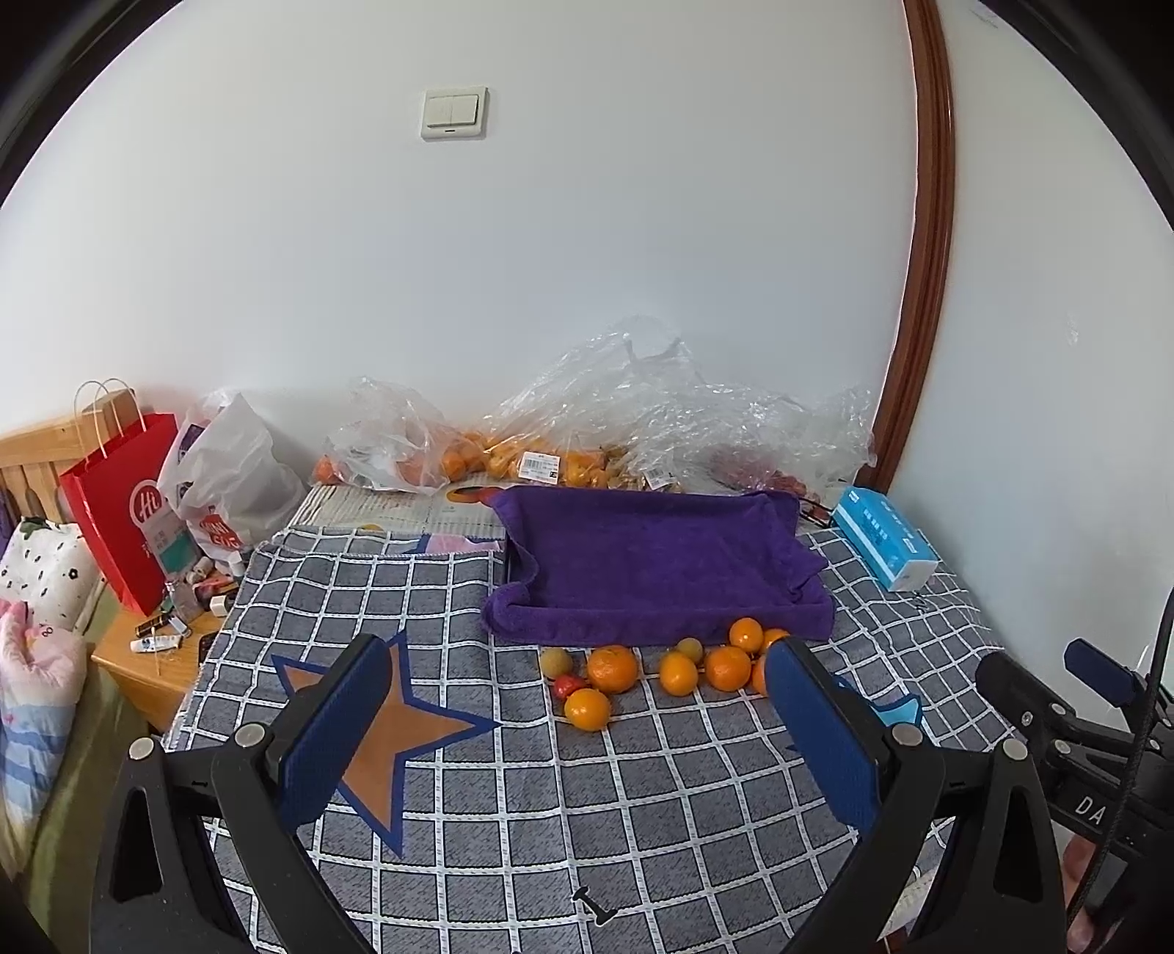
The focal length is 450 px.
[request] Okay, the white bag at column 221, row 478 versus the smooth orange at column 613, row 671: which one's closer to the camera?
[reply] smooth orange
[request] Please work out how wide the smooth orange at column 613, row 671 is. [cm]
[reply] 4.1
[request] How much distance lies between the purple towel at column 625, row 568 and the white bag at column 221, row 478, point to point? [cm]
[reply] 55.0
